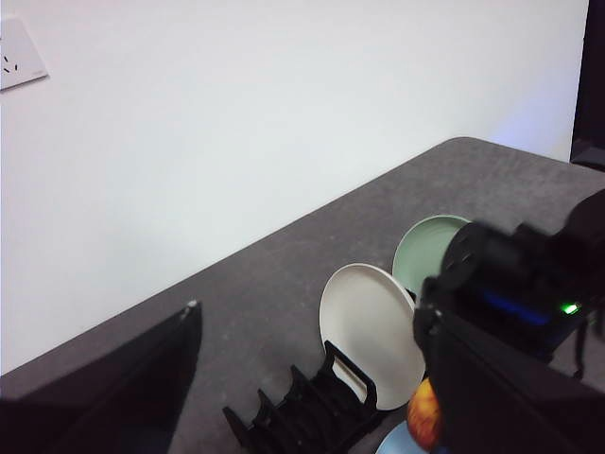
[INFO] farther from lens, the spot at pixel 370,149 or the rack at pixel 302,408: spot at pixel 370,149
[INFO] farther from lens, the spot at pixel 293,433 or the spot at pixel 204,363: spot at pixel 204,363
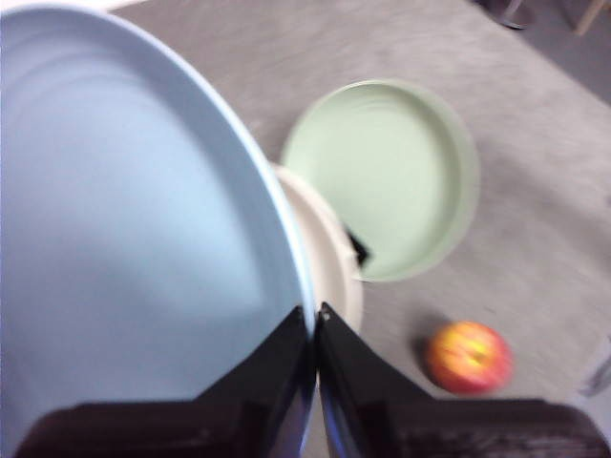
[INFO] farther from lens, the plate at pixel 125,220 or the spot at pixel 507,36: spot at pixel 507,36
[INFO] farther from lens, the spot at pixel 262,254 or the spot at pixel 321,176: spot at pixel 321,176
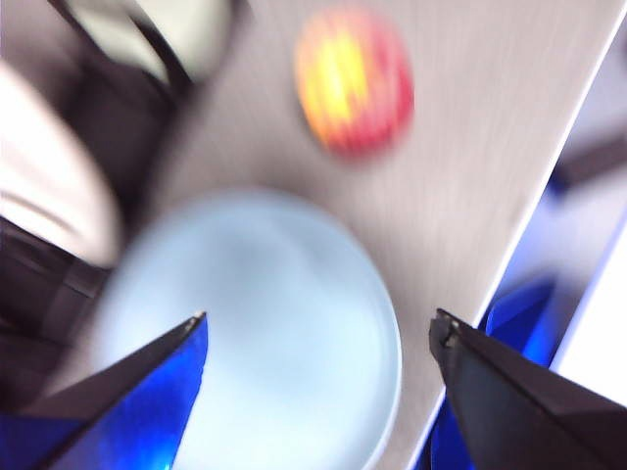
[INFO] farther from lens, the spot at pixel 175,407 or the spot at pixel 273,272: spot at pixel 273,272
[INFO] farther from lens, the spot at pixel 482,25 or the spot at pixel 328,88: spot at pixel 482,25
